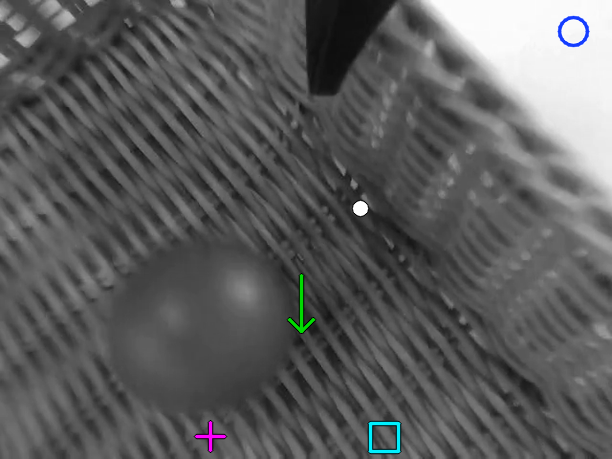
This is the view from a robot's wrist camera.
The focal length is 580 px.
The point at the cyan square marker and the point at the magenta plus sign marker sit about 5 cm from each other.
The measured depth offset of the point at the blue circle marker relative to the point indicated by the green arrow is 3 cm.
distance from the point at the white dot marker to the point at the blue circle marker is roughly 10 cm
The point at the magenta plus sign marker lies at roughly 17 cm from the camera.
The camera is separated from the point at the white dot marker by 18 cm.
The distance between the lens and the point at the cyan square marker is 17 cm.
